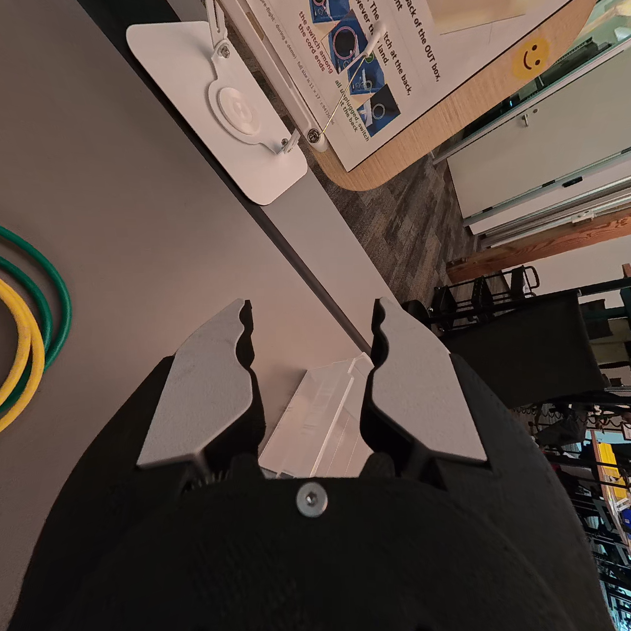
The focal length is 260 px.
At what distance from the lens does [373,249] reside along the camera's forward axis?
1.93 meters

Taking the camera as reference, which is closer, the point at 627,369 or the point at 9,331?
the point at 9,331

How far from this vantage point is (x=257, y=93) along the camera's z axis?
40.1 cm

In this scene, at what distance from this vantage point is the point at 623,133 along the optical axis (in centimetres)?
262.9

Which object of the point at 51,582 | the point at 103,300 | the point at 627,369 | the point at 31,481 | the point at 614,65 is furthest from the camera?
the point at 627,369

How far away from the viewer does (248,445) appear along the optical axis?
0.242ft

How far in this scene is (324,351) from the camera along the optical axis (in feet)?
1.32

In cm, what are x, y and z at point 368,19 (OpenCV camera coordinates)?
(4.3, -23.9, 21.4)

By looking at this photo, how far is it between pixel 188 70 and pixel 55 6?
119mm

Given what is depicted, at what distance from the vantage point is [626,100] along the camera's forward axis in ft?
8.46

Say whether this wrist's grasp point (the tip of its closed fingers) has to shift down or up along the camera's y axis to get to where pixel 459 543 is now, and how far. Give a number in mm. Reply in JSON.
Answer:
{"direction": "down", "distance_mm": 45}

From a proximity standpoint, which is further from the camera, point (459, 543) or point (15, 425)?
point (15, 425)

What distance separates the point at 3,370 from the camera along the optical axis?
0.18 m

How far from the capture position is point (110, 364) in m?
0.23

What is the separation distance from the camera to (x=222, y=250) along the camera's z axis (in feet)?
1.04

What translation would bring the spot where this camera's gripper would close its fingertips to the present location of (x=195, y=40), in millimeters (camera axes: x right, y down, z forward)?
(-153, -349, 197)

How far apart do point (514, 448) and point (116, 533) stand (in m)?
0.09

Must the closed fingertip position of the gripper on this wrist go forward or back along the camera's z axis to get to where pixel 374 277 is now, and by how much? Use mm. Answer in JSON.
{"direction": "forward", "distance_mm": 394}

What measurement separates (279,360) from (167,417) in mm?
276

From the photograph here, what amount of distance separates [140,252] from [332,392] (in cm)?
24.0

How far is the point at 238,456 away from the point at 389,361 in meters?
0.05

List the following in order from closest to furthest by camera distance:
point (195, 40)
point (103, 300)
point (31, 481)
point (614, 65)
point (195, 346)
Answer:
point (195, 346) < point (31, 481) < point (103, 300) < point (195, 40) < point (614, 65)

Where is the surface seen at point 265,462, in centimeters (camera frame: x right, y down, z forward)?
(-5.5, 16.0, 28.9)

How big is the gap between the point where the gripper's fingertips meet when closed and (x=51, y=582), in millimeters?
121

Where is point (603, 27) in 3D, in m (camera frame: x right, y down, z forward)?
(2.961, -2.961, 2.724)

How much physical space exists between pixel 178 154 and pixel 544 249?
2958mm
